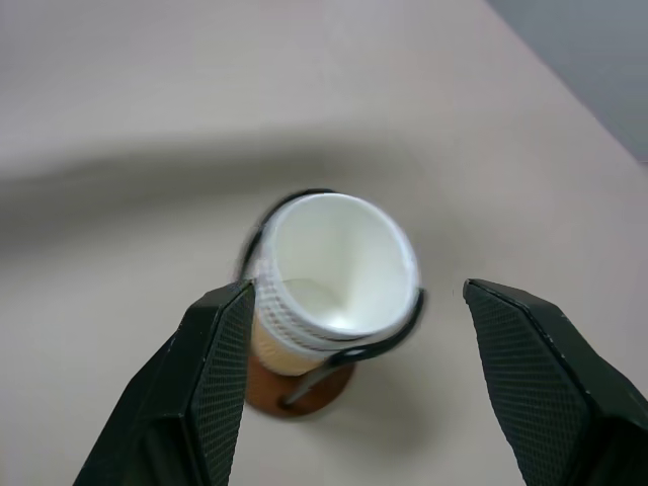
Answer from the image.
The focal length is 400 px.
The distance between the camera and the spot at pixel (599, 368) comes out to 6.5 centimeters.
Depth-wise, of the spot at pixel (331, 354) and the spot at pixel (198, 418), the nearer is the spot at pixel (198, 418).
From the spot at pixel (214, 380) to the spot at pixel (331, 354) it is 13.7 centimeters.
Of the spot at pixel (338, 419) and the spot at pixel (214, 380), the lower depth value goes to the spot at pixel (214, 380).
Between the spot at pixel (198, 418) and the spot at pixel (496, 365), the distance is 6.3 centimeters.
